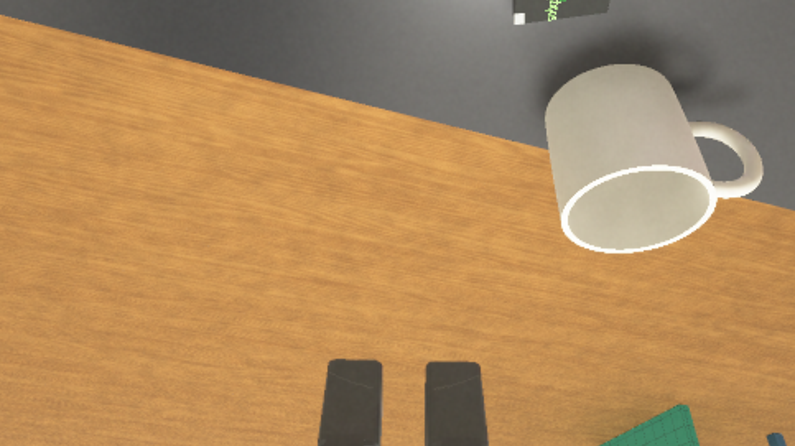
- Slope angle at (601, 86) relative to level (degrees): 87°
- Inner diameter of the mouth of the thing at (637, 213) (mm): 79 millimeters
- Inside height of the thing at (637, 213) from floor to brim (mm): 77 millimeters
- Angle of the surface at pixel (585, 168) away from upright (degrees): 0°
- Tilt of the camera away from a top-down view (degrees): 55°
